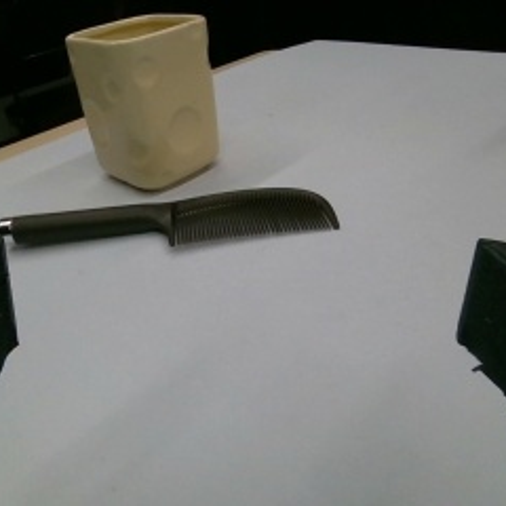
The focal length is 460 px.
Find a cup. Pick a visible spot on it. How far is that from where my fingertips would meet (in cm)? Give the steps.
Where the fingertips would meet: pixel (245, 261), depth ≈ 11.2 cm
Cup: pixel (140, 66), depth ≈ 29.2 cm
Forward = object depth - fingertip depth = 29.2 - 11.2 = 18.0 cm
Right of the fingertips ≈ -5.1 cm
Down from the fingertips ≈ -12.1 cm
Distance = √(forward² + right² + down²) = √(18.0² + (-5.1)² + (-12.1)²) = 22.3 cm
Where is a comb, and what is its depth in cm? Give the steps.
Position in the image: (264, 211)
Edge pixels: (14, 238), (330, 205)
Apparent size = √((330 - 14)² + (238 - 205)²) = 318 px
Physical size ≈ 20.8 cm
Depth = focal length × physical size / apparent size = 460 × 20.8 / 318 = 30.1 cm
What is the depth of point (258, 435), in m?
0.175
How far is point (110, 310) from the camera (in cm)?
24.3
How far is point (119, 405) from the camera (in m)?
0.193
